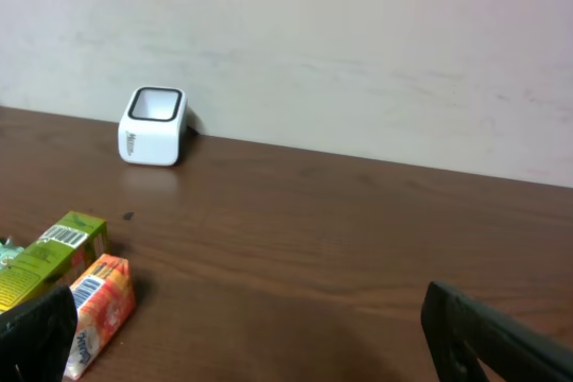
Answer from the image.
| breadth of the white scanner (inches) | 3.6 |
